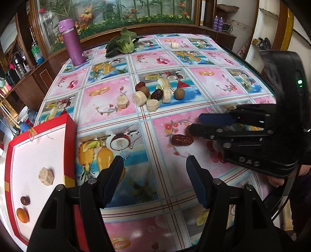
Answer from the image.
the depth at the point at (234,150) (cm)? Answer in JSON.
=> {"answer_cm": 9.3}
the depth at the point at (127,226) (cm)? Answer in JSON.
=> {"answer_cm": 11.0}
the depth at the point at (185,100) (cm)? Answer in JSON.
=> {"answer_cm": 22.9}
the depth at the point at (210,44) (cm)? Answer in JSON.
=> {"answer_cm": 45.1}
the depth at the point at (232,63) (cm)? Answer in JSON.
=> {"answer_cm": 35.1}
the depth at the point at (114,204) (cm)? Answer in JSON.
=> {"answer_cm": 12.8}
